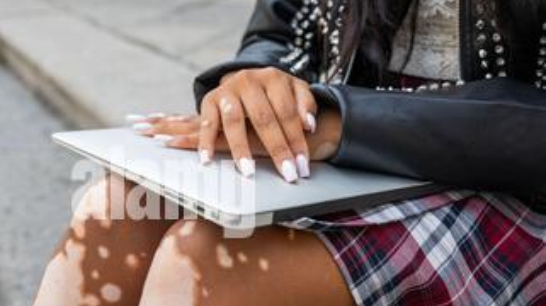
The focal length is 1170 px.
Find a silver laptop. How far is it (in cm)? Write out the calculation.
Pixel: (230, 186)
Edges: (53, 138), (437, 189)
Size in the image = sqrt((437 - 53)^2 + (189 - 138)^2) = 387 px
True size: about 35.0 cm
Depth = focal length * true size / size in the image = 1170 * 35.0 / 387 = 105.8 cm
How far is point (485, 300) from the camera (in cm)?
106.0
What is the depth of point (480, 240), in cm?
108.6
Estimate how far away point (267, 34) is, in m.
1.389
